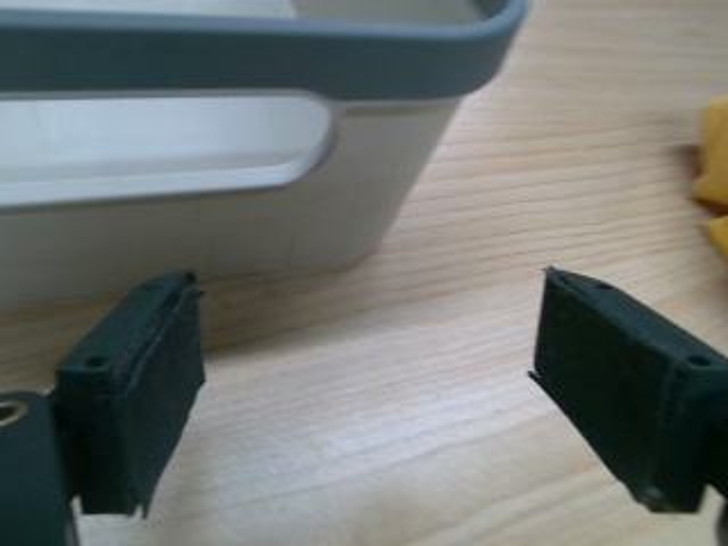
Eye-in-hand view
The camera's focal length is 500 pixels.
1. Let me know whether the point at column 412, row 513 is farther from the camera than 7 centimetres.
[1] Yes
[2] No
1
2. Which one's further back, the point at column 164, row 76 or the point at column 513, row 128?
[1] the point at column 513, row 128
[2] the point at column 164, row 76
1
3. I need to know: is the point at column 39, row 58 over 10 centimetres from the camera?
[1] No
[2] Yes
1
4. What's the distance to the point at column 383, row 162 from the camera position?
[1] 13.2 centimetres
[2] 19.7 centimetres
1
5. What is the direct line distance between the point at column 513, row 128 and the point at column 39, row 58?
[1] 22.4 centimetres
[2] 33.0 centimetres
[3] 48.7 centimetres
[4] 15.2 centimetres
1
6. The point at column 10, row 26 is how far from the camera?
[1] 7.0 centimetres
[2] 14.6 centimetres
1
